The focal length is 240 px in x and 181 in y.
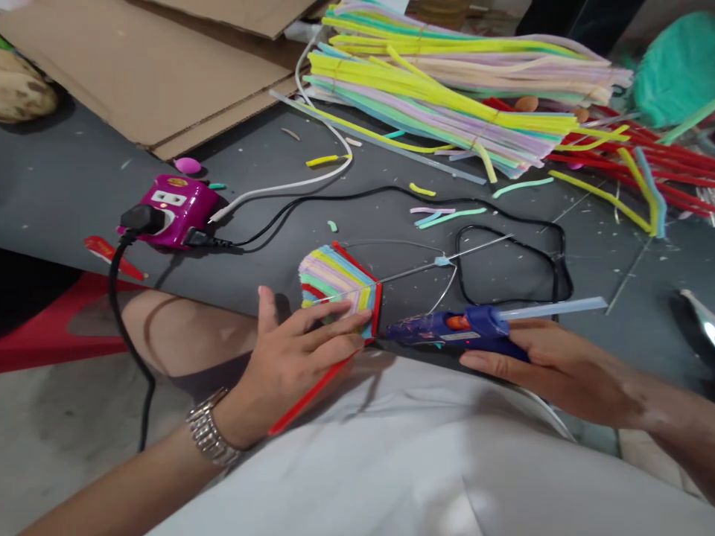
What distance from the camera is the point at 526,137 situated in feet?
0.792

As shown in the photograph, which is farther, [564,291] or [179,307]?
[179,307]

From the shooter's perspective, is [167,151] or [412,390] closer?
[412,390]

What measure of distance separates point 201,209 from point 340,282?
18.7 cm

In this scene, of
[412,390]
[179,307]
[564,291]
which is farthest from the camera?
[179,307]

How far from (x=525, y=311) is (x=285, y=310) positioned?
0.725 ft

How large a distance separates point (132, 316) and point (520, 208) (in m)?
0.474

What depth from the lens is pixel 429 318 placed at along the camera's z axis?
18.3cm

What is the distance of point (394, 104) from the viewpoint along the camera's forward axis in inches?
10.75

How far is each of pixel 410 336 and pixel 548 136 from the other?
0.294 metres

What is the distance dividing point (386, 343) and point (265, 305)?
131 mm

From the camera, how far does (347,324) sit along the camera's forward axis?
22.9cm

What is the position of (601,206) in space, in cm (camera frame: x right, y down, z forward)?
(28.7, -9.6, 27.2)

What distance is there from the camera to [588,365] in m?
0.145

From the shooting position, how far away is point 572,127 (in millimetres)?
226

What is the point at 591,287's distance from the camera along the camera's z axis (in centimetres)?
25.1

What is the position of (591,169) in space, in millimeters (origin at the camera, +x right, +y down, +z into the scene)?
(283, -158, 280)

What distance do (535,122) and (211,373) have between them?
0.526 meters

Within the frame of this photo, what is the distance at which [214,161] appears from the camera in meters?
0.306

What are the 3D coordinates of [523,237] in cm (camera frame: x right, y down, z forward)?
(18.9, -4.5, 26.7)

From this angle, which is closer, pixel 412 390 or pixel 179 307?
pixel 412 390

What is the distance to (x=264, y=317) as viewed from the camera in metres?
0.233

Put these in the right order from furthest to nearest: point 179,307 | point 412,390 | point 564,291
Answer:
1. point 179,307
2. point 564,291
3. point 412,390
